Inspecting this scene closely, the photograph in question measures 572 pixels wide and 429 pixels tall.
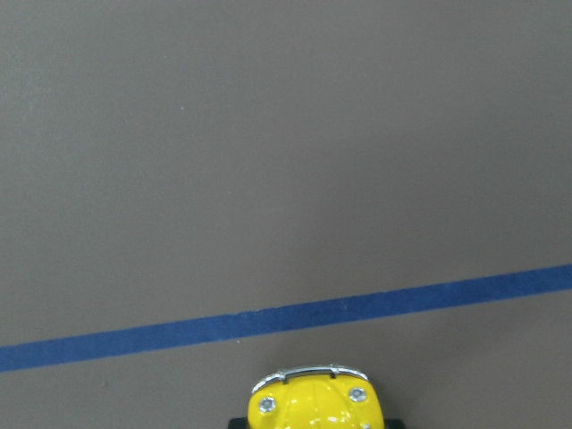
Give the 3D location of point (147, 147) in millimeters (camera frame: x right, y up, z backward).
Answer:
(-60, 30, -179)

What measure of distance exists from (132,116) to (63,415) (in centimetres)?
12.6

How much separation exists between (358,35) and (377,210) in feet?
0.263

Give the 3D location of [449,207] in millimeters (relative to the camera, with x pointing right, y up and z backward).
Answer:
(71, 4, -180)

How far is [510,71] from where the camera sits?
0.188 metres

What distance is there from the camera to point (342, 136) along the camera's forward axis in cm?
18.2

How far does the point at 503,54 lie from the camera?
18.8 cm

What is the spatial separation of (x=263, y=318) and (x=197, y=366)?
0.033 m

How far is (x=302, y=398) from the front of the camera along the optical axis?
0.139 m

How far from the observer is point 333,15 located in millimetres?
189

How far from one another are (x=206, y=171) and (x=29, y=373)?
0.359 ft

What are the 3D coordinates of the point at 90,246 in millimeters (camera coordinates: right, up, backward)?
(-82, -13, -174)

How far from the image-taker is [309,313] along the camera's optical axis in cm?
17.3

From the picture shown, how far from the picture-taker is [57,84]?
0.596ft

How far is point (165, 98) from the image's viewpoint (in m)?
0.182

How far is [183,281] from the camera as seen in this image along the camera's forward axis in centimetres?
17.3

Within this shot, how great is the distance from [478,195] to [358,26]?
9.3cm

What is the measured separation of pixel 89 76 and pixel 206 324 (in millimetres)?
120
